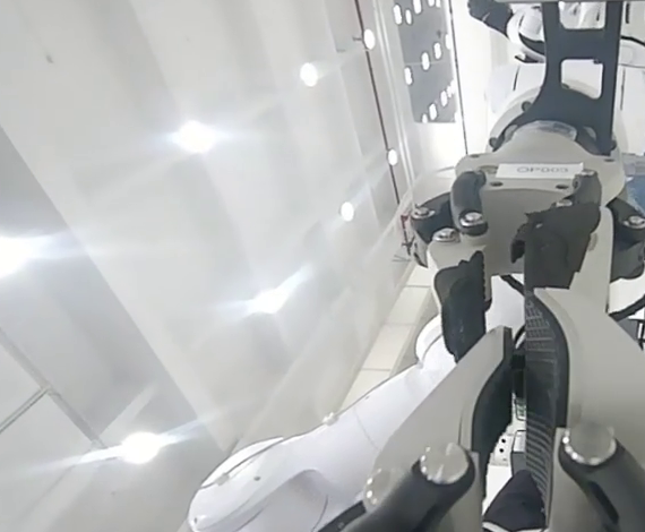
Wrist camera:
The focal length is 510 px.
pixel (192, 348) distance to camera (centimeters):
460
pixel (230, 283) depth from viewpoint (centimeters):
490
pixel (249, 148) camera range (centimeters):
514
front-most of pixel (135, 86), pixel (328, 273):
pixel (135, 86)
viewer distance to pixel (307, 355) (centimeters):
547
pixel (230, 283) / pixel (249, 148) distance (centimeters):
121
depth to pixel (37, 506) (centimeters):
398
